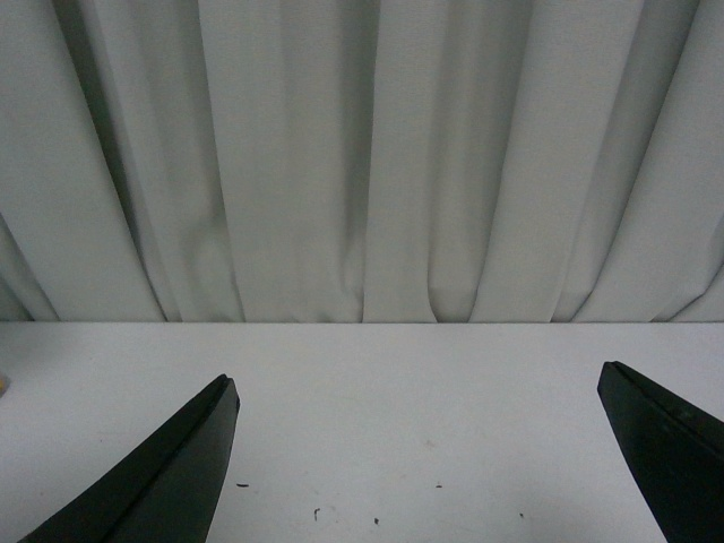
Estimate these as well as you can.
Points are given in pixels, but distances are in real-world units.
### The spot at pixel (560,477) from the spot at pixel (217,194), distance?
roughly 15.9 inches

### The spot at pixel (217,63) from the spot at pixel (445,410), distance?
roughly 14.3 inches

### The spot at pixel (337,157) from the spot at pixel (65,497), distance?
roughly 14.3 inches

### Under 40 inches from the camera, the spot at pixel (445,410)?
yep

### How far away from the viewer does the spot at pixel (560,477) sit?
roughly 14.4 inches

